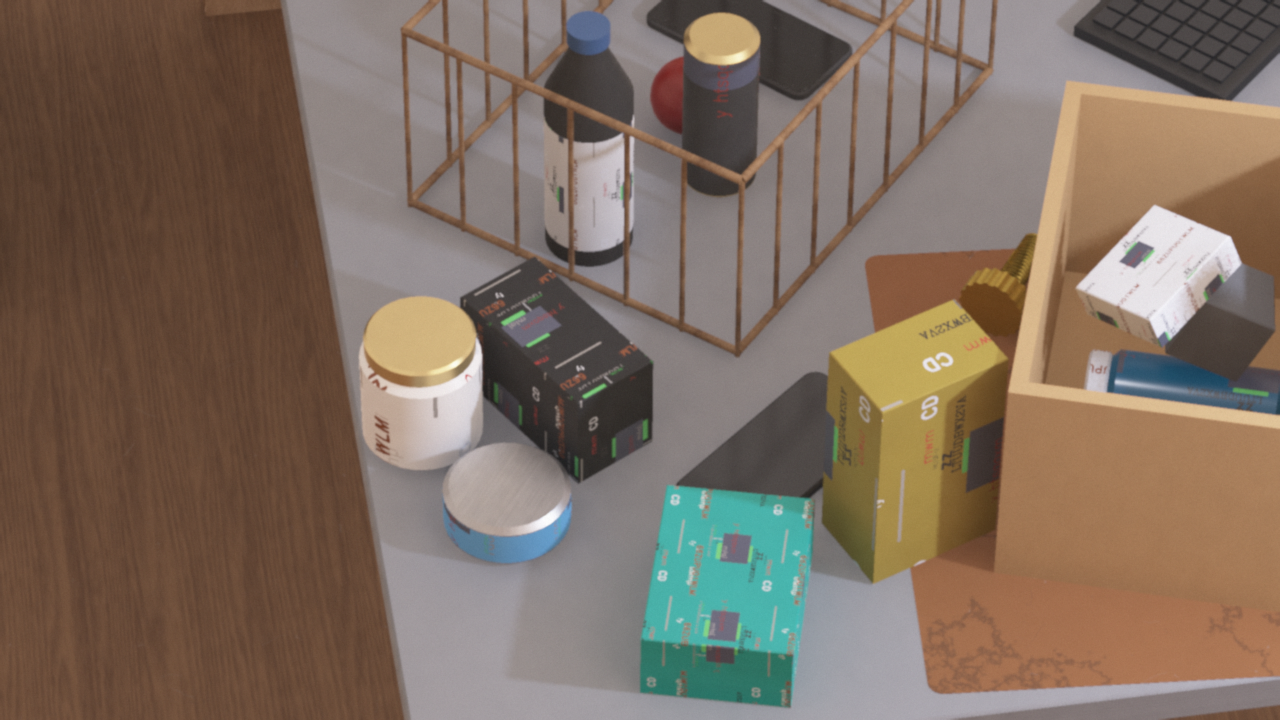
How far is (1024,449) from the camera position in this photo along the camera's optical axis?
332.3cm

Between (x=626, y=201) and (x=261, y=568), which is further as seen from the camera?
(x=261, y=568)

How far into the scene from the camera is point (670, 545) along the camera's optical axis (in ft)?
11.004

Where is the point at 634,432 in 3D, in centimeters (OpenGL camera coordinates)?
(-0.4, -4.9, -347.2)

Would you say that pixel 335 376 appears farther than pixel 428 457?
Yes

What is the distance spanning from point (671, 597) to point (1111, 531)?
0.958ft

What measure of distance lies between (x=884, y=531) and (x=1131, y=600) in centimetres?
17.1

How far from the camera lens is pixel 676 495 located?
11.107ft

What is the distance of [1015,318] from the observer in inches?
139.48

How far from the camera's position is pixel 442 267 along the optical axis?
361.1cm

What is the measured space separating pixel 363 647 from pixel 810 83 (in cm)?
88.1

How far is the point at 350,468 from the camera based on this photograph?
4553mm

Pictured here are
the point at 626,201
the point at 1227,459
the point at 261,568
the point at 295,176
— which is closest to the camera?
the point at 1227,459

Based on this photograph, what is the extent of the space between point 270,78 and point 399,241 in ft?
4.293

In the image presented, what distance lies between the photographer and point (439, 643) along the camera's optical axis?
11.038 ft

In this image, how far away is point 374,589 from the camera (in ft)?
14.606

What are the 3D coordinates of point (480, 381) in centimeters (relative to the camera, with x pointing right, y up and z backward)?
(-10.6, -1.4, -345.3)
